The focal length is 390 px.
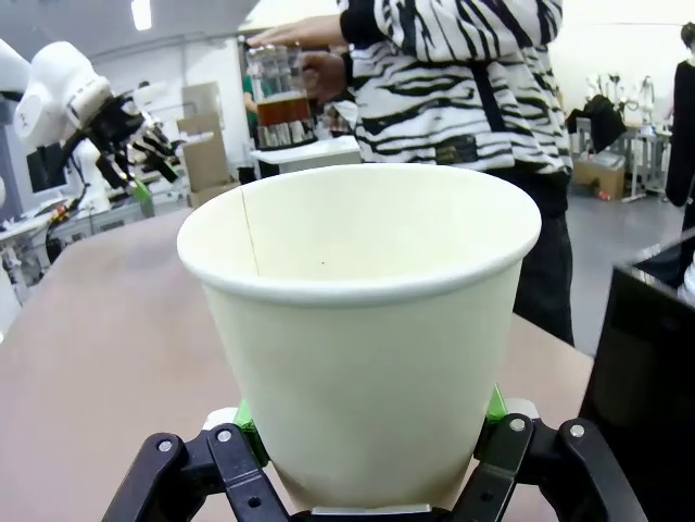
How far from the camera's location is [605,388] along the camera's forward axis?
0.13 metres

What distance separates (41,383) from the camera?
1.043 feet

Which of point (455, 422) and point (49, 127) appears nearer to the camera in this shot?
point (455, 422)

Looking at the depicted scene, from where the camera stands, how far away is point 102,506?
191mm

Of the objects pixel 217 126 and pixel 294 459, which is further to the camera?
pixel 217 126

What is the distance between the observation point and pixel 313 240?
5.14 inches

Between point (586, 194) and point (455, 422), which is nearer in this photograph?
point (455, 422)

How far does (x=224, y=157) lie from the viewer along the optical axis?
0.71 metres

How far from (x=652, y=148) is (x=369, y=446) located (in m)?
5.39

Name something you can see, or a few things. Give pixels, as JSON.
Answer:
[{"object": "dark brown drink", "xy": [285, 109]}]

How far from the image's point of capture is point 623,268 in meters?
0.12

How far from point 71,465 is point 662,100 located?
18.407 feet

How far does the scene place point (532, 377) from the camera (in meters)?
0.27

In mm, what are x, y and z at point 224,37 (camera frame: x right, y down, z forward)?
(-2033, -3804, 5474)

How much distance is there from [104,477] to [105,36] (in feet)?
19.25

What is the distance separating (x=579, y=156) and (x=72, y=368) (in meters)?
4.93

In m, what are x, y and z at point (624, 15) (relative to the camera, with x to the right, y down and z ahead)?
(3.547, -3.252, 3.352)

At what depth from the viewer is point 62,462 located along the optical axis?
0.22 metres
